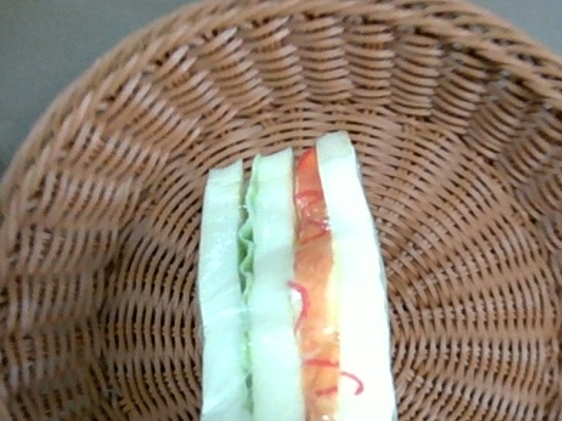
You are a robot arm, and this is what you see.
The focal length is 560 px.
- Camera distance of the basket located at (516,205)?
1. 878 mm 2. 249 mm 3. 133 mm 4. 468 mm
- 2
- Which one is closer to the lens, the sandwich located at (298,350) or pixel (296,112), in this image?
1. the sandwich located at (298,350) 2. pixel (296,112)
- 1
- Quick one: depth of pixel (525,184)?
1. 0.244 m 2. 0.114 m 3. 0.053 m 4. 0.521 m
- 1
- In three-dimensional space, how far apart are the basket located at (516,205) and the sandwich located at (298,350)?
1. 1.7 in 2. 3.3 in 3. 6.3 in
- 3
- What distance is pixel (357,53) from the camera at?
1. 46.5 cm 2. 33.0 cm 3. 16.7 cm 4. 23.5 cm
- 4
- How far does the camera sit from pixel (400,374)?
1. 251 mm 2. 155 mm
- 1
